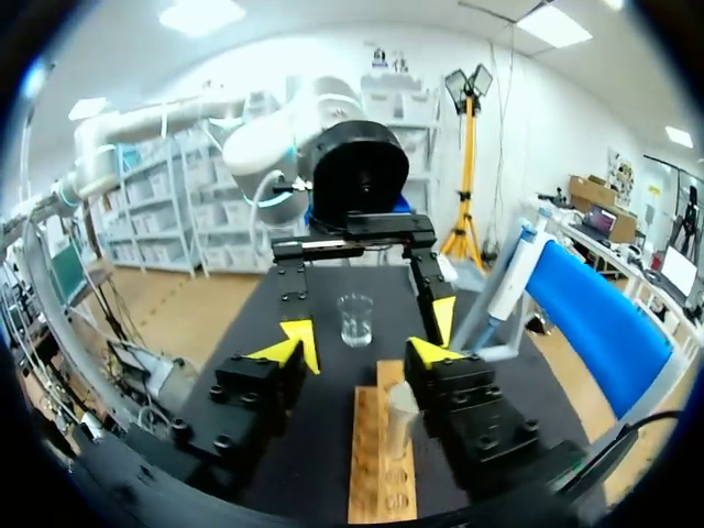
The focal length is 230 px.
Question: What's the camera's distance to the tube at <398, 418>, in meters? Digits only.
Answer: 0.122

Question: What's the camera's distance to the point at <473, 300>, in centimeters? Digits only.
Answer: 54.3

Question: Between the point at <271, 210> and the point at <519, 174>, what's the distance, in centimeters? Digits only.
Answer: 275.7

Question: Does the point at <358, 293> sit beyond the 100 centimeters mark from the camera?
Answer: No

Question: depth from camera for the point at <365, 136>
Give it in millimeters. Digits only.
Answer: 129

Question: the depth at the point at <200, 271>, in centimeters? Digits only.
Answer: 228.8

